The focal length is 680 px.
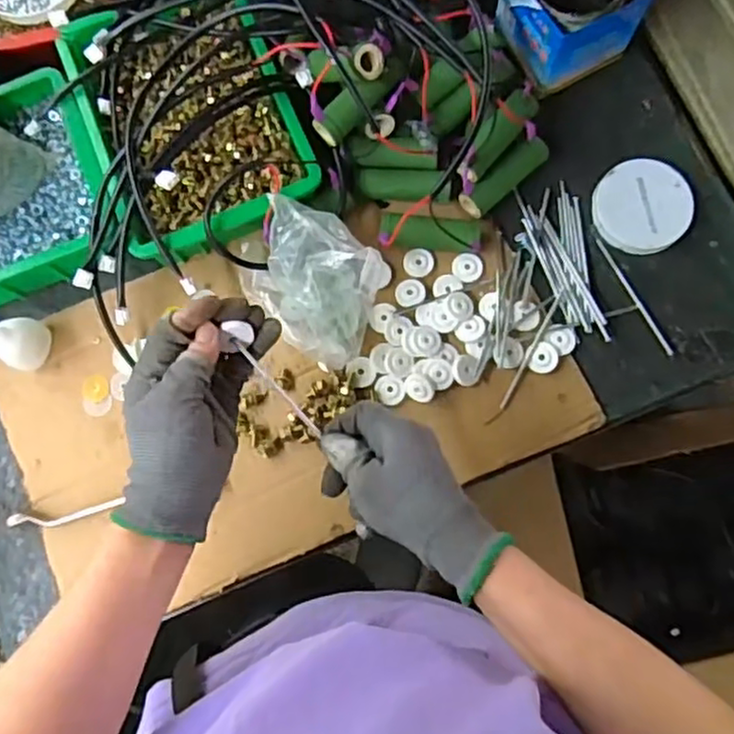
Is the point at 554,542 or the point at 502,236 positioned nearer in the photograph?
the point at 502,236

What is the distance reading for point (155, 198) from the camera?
59.4 cm

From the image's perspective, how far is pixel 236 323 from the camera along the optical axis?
0.448 metres

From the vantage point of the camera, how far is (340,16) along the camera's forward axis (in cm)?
64.7

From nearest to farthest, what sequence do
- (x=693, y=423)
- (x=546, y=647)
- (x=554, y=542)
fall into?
(x=546, y=647) < (x=693, y=423) < (x=554, y=542)

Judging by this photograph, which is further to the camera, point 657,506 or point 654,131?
point 657,506

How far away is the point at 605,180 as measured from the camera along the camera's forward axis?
625mm

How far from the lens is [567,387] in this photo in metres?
0.603

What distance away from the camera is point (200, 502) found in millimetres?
426

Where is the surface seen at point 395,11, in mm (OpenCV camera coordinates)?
(23, -295, 541)

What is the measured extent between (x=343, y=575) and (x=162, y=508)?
1.714 ft

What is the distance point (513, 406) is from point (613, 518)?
0.687m

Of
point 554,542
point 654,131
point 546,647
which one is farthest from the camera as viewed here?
point 554,542

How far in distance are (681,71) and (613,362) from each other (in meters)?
0.297

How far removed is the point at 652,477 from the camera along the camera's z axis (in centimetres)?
117.1

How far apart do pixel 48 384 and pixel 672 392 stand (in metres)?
0.560

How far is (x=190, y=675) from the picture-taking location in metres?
0.507

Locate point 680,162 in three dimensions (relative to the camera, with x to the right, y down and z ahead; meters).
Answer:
(0.292, -0.193, 0.627)

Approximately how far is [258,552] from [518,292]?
32.2 centimetres

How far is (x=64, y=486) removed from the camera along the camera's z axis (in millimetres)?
612

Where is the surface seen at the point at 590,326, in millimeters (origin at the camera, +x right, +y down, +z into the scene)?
(197, -37, 603)

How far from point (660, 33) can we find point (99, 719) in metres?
0.726
